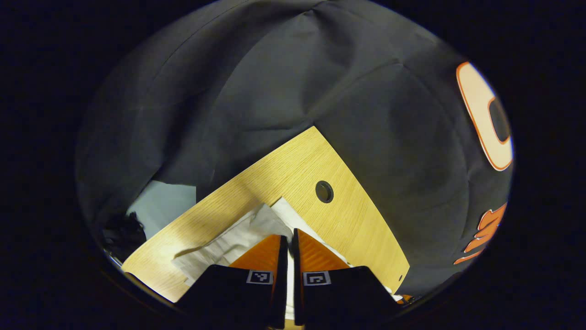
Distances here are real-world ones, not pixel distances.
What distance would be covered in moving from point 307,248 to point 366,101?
33.5 centimetres

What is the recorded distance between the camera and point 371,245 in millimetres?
364

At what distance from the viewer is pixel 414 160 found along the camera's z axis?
0.886 feet

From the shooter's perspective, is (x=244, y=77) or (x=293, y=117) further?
(x=293, y=117)

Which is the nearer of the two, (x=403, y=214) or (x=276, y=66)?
(x=276, y=66)

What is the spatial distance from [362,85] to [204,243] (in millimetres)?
447

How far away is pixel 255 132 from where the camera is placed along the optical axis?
35.1cm

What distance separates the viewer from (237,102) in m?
0.292

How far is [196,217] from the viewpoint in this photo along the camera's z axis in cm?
17.6

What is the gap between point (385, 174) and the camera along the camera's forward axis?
1.159ft

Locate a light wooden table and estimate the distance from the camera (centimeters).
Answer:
(293, 169), 32.2 centimeters

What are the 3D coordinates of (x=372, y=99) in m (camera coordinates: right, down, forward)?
(0.179, -0.171, 0.257)

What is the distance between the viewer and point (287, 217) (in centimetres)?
26.0

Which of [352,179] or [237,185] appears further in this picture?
[352,179]

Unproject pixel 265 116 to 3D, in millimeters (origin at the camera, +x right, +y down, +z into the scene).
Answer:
(-62, -135, 320)

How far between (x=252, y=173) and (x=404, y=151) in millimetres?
352

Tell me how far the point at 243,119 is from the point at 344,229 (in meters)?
0.403

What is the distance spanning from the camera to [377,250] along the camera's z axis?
1.220 ft
